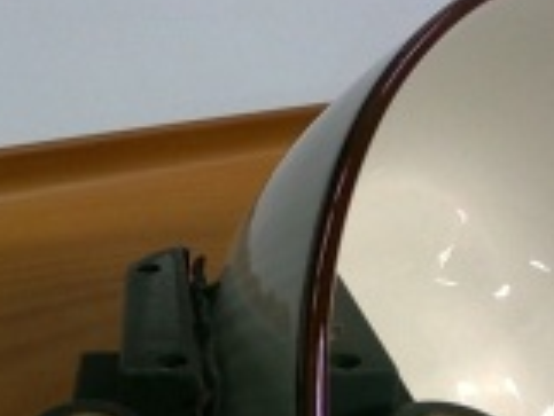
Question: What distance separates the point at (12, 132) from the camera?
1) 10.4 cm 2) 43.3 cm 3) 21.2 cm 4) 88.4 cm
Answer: 3

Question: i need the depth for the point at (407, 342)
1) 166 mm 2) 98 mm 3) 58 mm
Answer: 1

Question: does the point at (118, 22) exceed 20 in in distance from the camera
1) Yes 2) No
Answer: 2

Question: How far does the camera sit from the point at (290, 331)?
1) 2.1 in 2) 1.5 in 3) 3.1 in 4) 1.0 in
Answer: 3

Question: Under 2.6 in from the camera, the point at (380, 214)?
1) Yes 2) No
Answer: 2

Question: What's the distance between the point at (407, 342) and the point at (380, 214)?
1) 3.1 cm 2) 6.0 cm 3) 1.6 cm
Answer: 1

